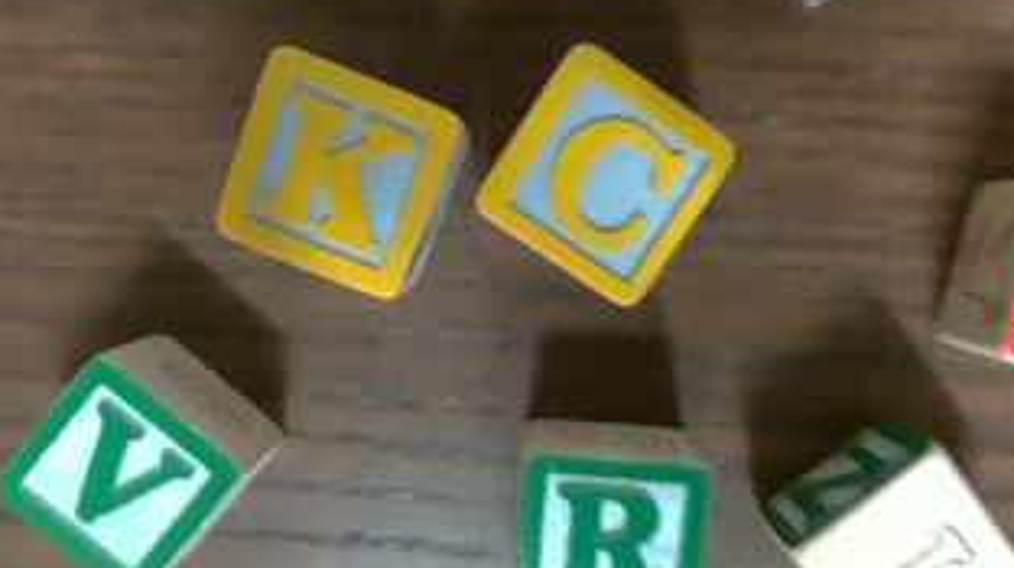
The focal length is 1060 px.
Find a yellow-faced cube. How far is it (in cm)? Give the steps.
Position in the image: (355, 154)
Edges: (242, 137), (443, 213)
Apparent size = sqrt((443 - 242)^2 + (213 - 137)^2) = 215 px
Physical size: about 3.2 cm
Distance from the camera = focal length * physical size / apparent size = 1060 * 3.2 / 215 = 15.8 cm
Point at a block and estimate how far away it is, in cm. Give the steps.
Position in the image: (144, 452)
Edges: (65, 549), (211, 370)
Apparent size = sqrt((211 - 65)^2 + (549 - 370)^2) = 231 px
Physical size: about 3.9 cm
Distance from the camera = focal length * physical size / apparent size = 1060 * 3.9 / 231 = 17.9 cm
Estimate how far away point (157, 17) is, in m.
0.183
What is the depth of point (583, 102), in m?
0.157
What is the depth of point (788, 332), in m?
0.194
